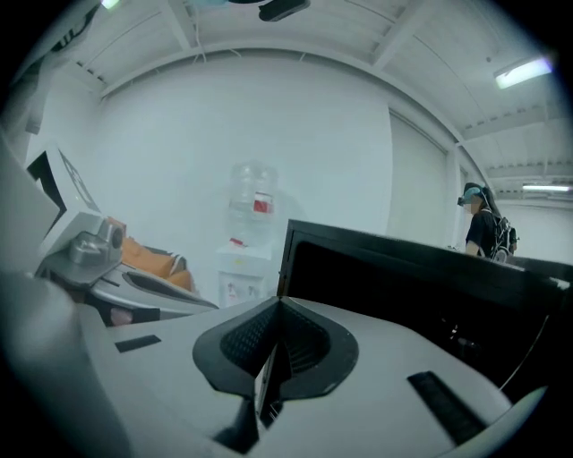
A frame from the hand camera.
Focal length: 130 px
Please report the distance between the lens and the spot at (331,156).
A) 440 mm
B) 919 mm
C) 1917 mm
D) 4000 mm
B) 919 mm

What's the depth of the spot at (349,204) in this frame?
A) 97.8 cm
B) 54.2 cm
A) 97.8 cm

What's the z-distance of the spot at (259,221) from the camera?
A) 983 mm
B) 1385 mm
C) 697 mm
C) 697 mm

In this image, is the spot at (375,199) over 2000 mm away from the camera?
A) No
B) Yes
A) No

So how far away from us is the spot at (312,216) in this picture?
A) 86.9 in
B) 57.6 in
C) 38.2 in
C) 38.2 in

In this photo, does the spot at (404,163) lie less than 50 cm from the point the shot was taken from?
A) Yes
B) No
B) No

